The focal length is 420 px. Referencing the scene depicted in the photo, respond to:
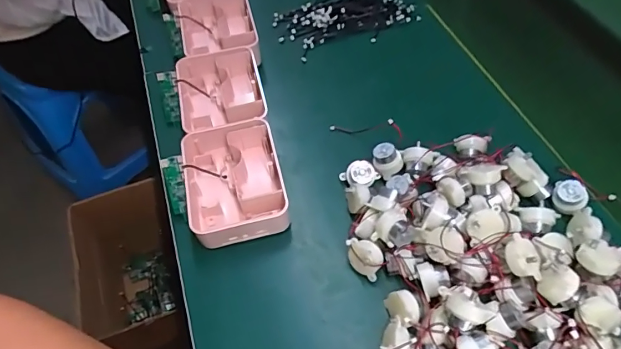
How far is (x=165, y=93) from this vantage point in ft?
1.694

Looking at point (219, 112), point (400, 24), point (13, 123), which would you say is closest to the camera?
point (219, 112)

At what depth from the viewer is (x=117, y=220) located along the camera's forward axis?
103.6cm

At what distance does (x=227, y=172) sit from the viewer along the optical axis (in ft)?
1.576

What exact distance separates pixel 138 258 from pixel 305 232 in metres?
0.858

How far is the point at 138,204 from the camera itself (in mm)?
998

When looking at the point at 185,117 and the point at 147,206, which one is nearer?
the point at 185,117

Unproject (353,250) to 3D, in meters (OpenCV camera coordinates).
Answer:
(0.041, 0.073, 0.400)

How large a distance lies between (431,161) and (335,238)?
13.5 centimetres

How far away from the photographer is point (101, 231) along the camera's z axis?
3.480ft

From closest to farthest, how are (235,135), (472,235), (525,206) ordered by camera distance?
1. (472,235)
2. (525,206)
3. (235,135)

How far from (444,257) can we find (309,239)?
0.136m

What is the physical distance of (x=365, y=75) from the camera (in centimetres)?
57.9

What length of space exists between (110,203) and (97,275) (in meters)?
0.297

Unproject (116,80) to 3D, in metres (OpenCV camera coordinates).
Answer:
(-0.433, -0.210, 0.937)

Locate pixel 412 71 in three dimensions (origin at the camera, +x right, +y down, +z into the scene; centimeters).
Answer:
(14.0, -14.2, 57.7)

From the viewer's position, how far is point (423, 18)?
61.5cm

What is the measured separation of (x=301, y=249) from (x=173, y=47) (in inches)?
13.73

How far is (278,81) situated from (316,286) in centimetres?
28.6

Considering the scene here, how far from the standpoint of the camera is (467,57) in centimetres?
57.4

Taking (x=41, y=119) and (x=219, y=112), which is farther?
(x=41, y=119)

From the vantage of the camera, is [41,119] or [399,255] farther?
[41,119]

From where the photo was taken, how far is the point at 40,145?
111.5 centimetres
